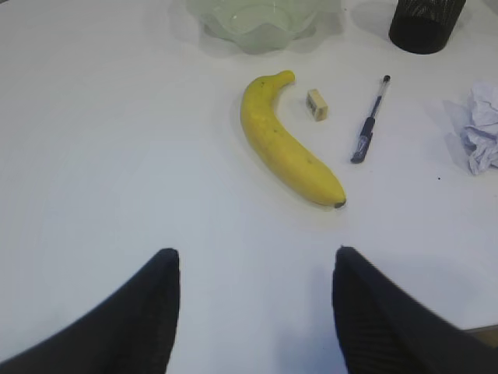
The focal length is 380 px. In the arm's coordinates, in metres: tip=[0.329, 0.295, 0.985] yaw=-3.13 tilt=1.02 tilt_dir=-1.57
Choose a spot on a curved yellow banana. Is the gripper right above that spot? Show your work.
Curved yellow banana: at (289, 160)
Spot straight below the gripper: below the image
Error right in the image ≈ 0.039 m
Error up in the image ≈ 0.194 m
Image right, in the arm's axes = (cos(yaw), sin(yaw)) = (cos(-3.13), sin(-3.13)) = (-1.000, -0.012)
Image up, in the arm's axes = (-sin(yaw), cos(yaw)) = (0.012, -1.000)
Move = error right × image right + error up × image up = 0.039 × (-1.000, -0.012) + 0.194 × (0.012, -1.000) = (-0.037, -0.194) m
Goal = tip + move = (0.329, 0.295) + (-0.037, -0.194) = (0.292, 0.101) m
Distance to move = √((-0.037)² + (-0.194)²) = 0.197 m
Lined up (within 0.02 m)? 0.197 ≥ 0.02, so no
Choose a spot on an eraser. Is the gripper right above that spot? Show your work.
Eraser: at (317, 105)
Spot straight below the gripper: below the image
Error right in the image ≈ 0.076 m
Error up in the image ≈ 0.283 m
Image right, in the arm's axes = (cos(yaw), sin(yaw)) = (cos(-3.13), sin(-3.13)) = (-1.000, -0.012)
Image up, in the arm's axes = (-sin(yaw), cos(yaw)) = (0.012, -1.000)
Move = error right × image right + error up × image up = 0.076 × (-1.000, -0.012) + 0.283 × (0.012, -1.000) = (-0.073, -0.284) m
Goal = tip + move = (0.329, 0.295) + (-0.073, -0.284) = (0.256, 0.011) m
Distance to move = √((-0.073)² + (-0.284)²) = 0.293 m
Lined up (within 0.02 m)? 0.293 ≥ 0.02, so no
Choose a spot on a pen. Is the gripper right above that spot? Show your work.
Pen: at (366, 135)
Spot straight below the gripper: below the image
Error right in the image ≈ 0.130 m
Error up in the image ≈ 0.249 m
Image right, in the arm's axes = (cos(yaw), sin(yaw)) = (cos(-3.13), sin(-3.13)) = (-1.000, -0.012)
Image up, in the arm's axes = (-sin(yaw), cos(yaw)) = (0.012, -1.000)
Move = error right × image right + error up × image up = 0.130 × (-1.000, -0.012) + 0.249 × (0.012, -1.000) = (-0.127, -0.251) m
Goal = tip + move = (0.329, 0.295) + (-0.127, -0.251) = (0.202, 0.044) m
Distance to move = √((-0.127)² + (-0.251)²) = 0.281 m
Lined up (within 0.02 m)? 0.281 ≥ 0.02, so no
